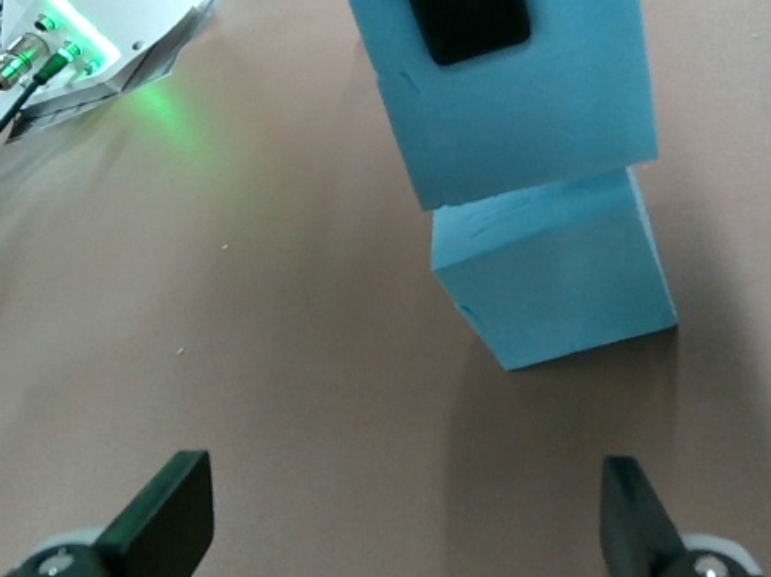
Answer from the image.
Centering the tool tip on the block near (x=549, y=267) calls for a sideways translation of 0.04 m right.
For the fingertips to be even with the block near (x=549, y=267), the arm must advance 0.04 m.
